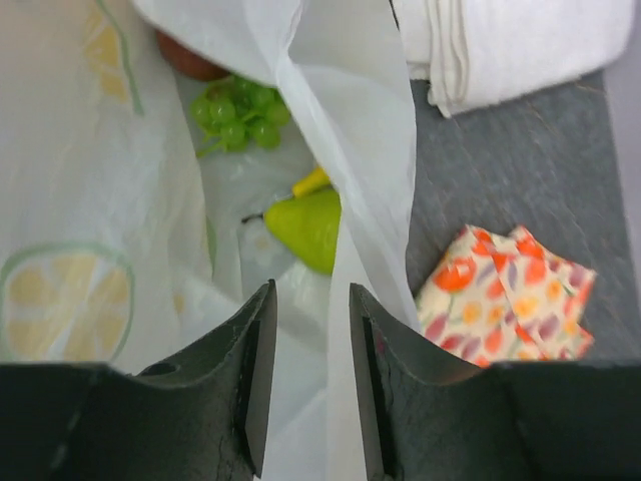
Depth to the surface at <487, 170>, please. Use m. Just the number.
0.415
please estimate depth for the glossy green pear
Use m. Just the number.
0.322
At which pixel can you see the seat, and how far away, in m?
Seat not visible
